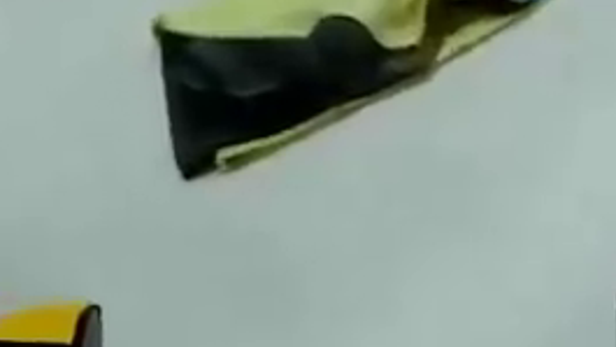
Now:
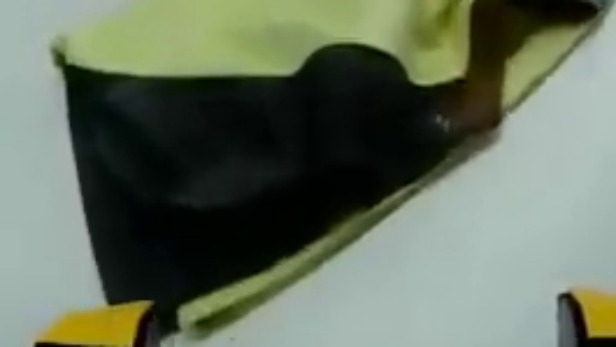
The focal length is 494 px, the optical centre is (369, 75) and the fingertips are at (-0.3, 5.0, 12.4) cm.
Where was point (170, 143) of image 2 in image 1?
[228, 71]
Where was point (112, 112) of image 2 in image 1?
[192, 59]
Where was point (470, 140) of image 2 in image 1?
[412, 77]
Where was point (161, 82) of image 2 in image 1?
[226, 41]
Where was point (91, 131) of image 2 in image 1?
[177, 70]
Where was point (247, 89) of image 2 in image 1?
[277, 44]
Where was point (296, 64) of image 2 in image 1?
[308, 29]
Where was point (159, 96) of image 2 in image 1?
[223, 48]
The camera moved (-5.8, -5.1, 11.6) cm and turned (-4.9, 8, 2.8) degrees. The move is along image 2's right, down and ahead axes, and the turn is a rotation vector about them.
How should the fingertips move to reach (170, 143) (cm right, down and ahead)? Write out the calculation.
In image 1: (228, 71)
Lens distortion: significant, but it mostly cancels in the depth
Corrected for the turn = (228, 71) rotated by (4.9, -8, -2.8) degrees = (148, 36)
Parallax in y = 36 - 143 = -107 px
Pixels from centre = 36 - 75 = -39 px
Depth = (focal length * move down - pixels from centre * move ahead) / parallax = (494 * (-5.1) - (-39) * 11.6) / (-107) = (-2519.4 - (-452.4)) / (-107) = -2067 / (-107) = 19.3 cm
Right of the camera ≈ -8.3 cm
Down from the camera ≈ 2.8 cm
From the fingertips = (right, down, depth) - fingertips = (-8.3, 2.8, 19.3) - (-0.3, 5.0, 12.4) = (-8.0, -2.2, 6.9) cm
Between the fingers? no
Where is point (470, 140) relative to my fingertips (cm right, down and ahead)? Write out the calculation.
In image 1: (412, 77)
Lens distortion: small
Corrected for the turn = (412, 77) rotated by (4.9, -8, -2.8) degrees = (342, 34)
Parallax in x = 342 - 470 = -128 px
Pixels from centre = 342 - 369 = -27 px
Depth = (focal length * move right - pixels from centre * move ahead) / parallax = (494 * (-5.8) - (-27) * 11.6) / (-128) = (-2865.2 - (-313.2)) / (-128) = -2552 / (-128) = 19.9 cm
Right of the camera = (x - centre x) * depth / focal length = (470 - 369) * 19.9 / 494 = 4.1 cm
Down from the camera = (y - centre y) * depth / focal length = (140 - 75) * 19.9 / 494 = 2.6 cm
From the fingertips = (right, down, depth) - fingertips = (4.1, 2.6, 19.9) - (-0.3, 5.0, 12.4) = (4.4, -2.4, 7.5) cm
Between the fingers? no
